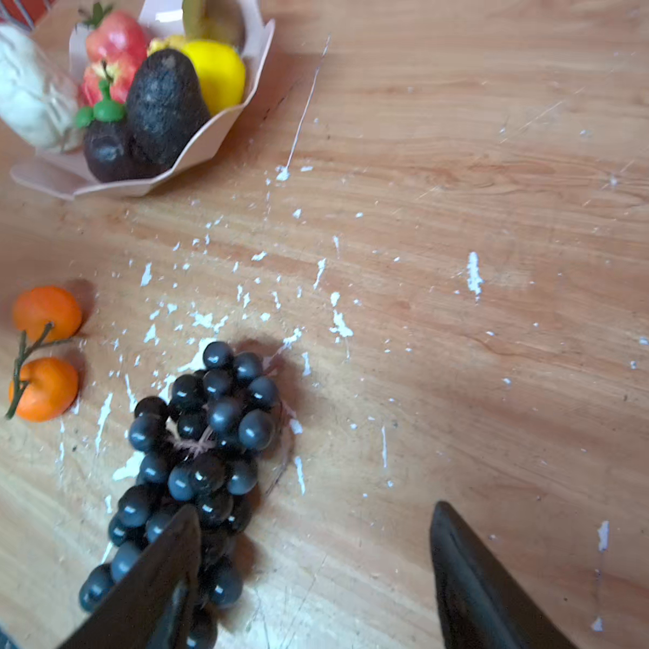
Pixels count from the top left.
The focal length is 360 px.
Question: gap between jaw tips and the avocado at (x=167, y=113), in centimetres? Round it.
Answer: Something like 26 centimetres.

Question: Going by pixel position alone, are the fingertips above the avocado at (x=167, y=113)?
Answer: No.

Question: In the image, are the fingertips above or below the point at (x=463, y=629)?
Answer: In the image, the fingertips are above the point at (x=463, y=629).

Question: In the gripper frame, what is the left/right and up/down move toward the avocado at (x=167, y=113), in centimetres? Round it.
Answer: Move the gripper 11 centimetres left and 9 centimetres up.

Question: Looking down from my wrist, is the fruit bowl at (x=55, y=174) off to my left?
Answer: Yes

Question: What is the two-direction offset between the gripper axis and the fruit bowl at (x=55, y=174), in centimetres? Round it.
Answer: It's 23 centimetres left and 5 centimetres up.

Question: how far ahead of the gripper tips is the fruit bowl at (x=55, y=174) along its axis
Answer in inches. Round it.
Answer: Approximately 11 inches.

